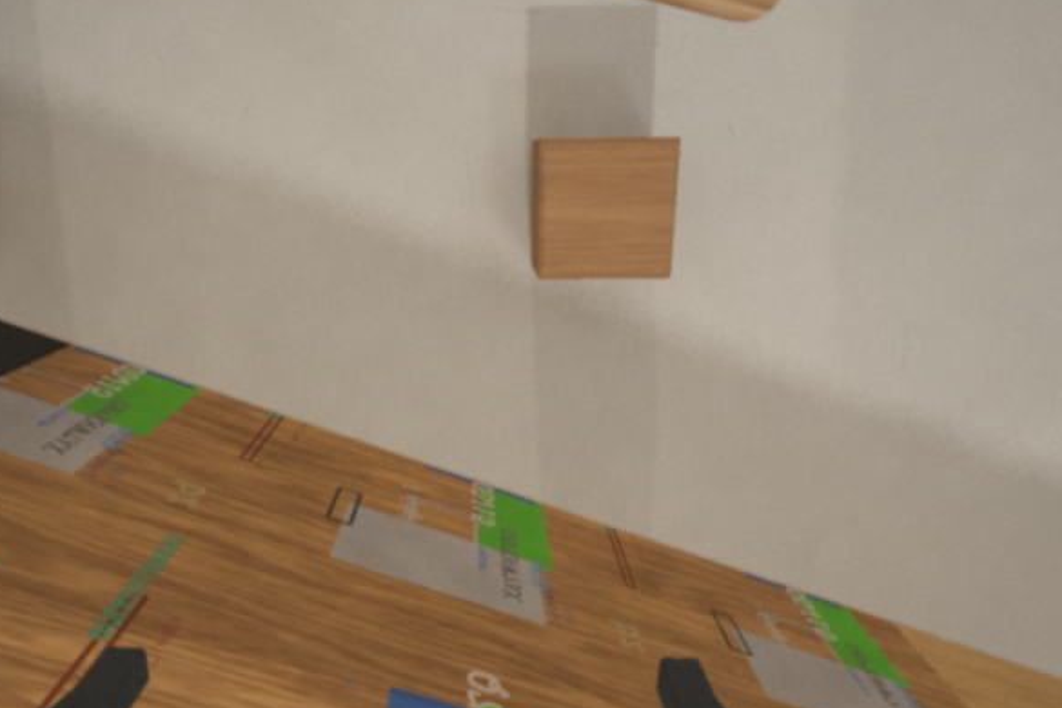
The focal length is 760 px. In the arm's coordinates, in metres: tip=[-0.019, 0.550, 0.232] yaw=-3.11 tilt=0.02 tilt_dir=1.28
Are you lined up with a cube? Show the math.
Cube: at (603, 207)
Going straight down, the gripper lands at: (444, 397)
Error right in the image ≈ 0.046 m
Error up in the image ≈ 0.072 m
Image right, in the arm's axes = (cos(yaw), sin(yaw)) = (cos(-3.11), sin(-3.11)) = (-1.000, -0.032)
Image up, in the arm's axes = (-sin(yaw), cos(yaw)) = (0.032, -1.000)
Move = error right × image right + error up × image up = 0.046 × (-1.000, -0.032) + 0.072 × (0.032, -1.000) = (-0.044, -0.073) m
New position = tip + move = (-0.019, 0.550) + (-0.044, -0.073) = (-0.063, 0.477) m
Length of the move = √((-0.044)² + (-0.073)²) = 0.085 m
Lined up (within 0.02 m)? 0.085 ≥ 0.02, so no
